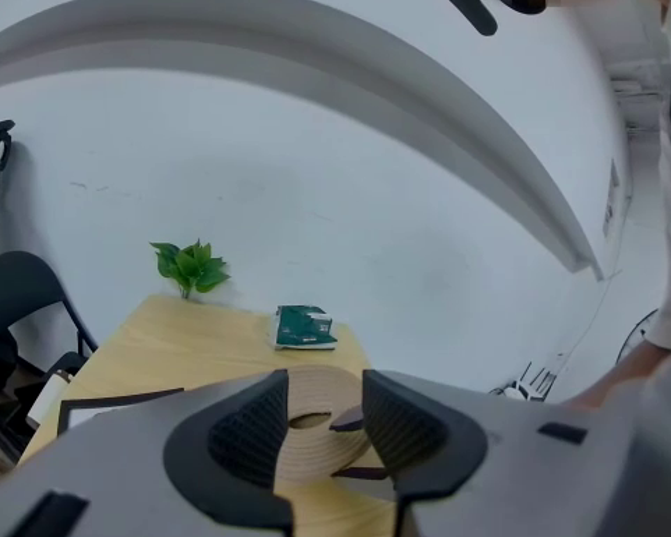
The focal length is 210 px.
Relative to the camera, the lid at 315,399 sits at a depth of 28 cm.
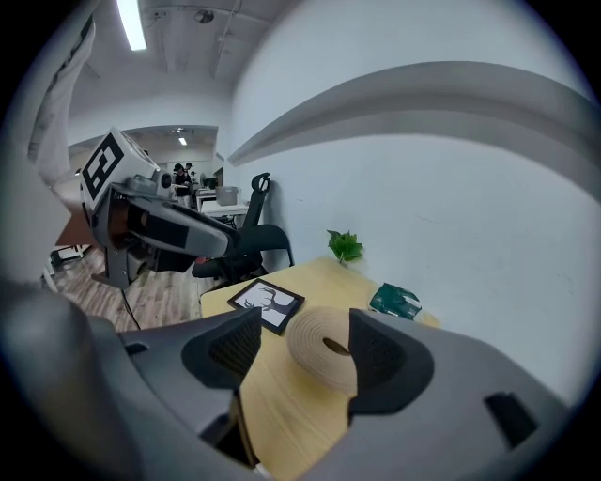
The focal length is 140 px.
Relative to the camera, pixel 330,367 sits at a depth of 22 cm.
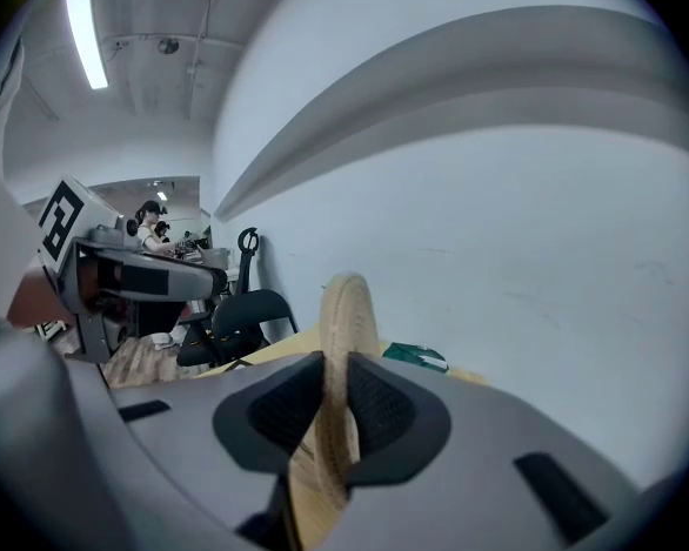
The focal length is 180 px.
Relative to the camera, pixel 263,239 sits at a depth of 119 cm.
